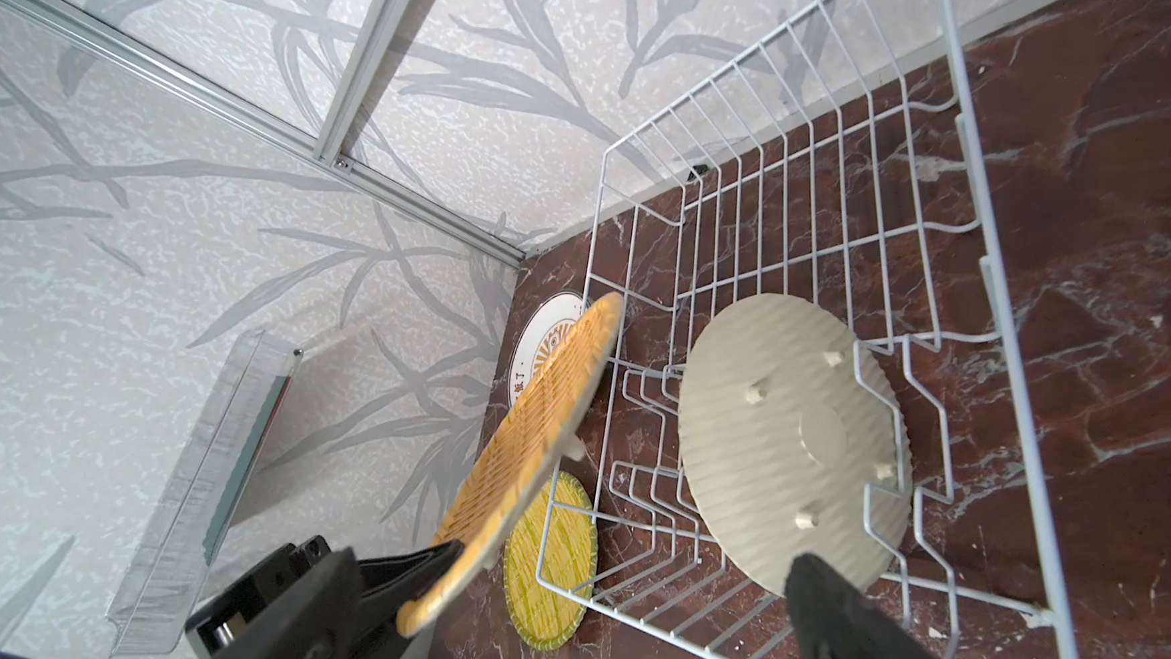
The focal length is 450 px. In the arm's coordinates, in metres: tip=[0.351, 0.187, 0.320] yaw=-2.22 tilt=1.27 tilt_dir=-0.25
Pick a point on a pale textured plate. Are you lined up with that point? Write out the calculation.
Pale textured plate: pixel (785, 430)
Where the gripper would land, going straight down: (1000, 628)
Gap right in the picture ~ -0.038 m
Gap up in the picture ~ 0.091 m
Picture right, in the arm's axes = (cos(yaw), sin(yaw)) = (cos(-2.22), sin(-2.22)) = (-0.605, -0.797)
Picture up, in the arm's axes = (-sin(yaw), cos(yaw)) = (0.797, -0.605)
Move = gap right * picture right + gap up * picture up = -0.038 * (-0.605, -0.797) + 0.091 * (0.797, -0.605) = (0.096, -0.025) m
Target = tip + move = (0.351, 0.187) + (0.096, -0.025) = (0.447, 0.162) m
Distance to move = sqrt(0.096**2 + (-0.025)**2) = 0.099 m
Lined up (within 0.02 m)? 0.099 >= 0.02, so no
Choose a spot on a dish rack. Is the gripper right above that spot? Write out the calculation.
Dish rack: pixel (820, 193)
Where the gripper would land, going straight down: (1000, 628)
Gap right in the picture ~ 0.006 m (measured in the arm's xy plane; from this camera angle, the point appears left of the landing spot)
Gap up in the picture ~ 0.330 m
Picture right, in the arm's axes = (cos(yaw), sin(yaw)) = (cos(-2.22), sin(-2.22)) = (-0.605, -0.797)
Picture up, in the arm's axes = (-sin(yaw), cos(yaw)) = (0.797, -0.605)
Move = gap right * picture right + gap up * picture up = 0.006 * (-0.605, -0.797) + 0.330 * (0.797, -0.605) = (0.259, -0.204) m
Target = tip + move = (0.351, 0.187) + (0.259, -0.204) = (0.610, -0.017) m
Distance to move = sqrt(0.259**2 + (-0.204)**2) = 0.330 m
Lined up (within 0.02 m)? 0.330 >= 0.02, so no
